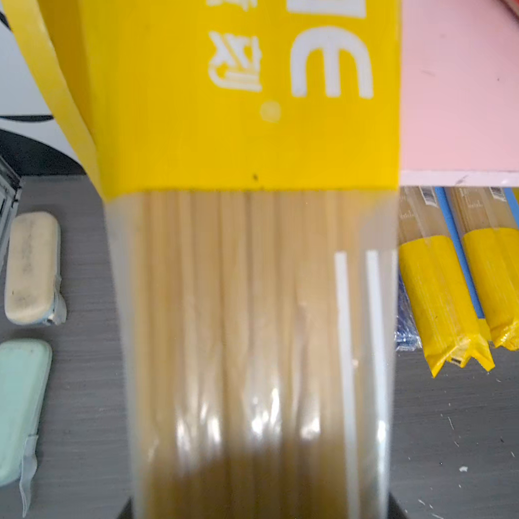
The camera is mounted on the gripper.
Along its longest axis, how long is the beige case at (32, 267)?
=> Around 18 cm long.
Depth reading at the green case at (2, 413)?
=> About 45 cm.
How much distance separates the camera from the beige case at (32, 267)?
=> It's 53 cm away.
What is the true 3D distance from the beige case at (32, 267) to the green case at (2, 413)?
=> Approximately 20 cm.
